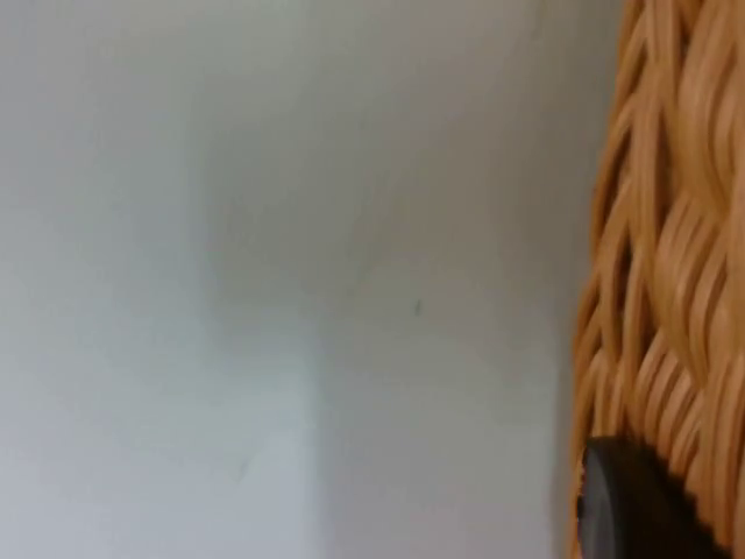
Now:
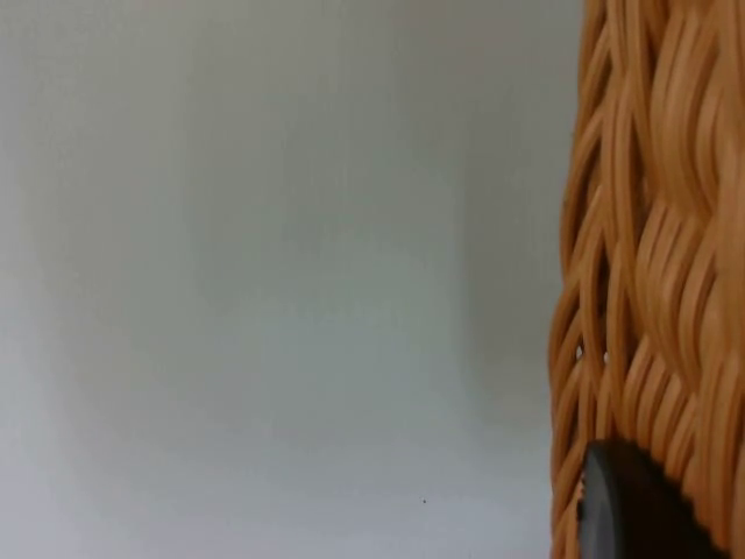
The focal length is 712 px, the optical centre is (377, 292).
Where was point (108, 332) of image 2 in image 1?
out of view
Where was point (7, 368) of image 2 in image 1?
out of view
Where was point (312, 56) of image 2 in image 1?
out of view
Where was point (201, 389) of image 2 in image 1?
out of view
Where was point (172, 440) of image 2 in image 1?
out of view
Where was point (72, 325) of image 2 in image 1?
out of view
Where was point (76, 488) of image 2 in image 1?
out of view
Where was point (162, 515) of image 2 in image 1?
out of view
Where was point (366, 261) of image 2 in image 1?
out of view
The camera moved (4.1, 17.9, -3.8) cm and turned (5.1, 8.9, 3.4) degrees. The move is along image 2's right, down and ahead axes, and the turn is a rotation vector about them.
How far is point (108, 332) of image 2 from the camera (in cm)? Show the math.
Match in image 1: out of view, so can't triangulate
Depth by eye ≈ 20.9 cm
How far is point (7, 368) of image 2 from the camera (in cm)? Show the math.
Match in image 1: out of view, so can't triangulate
Depth by eye ≈ 19.9 cm
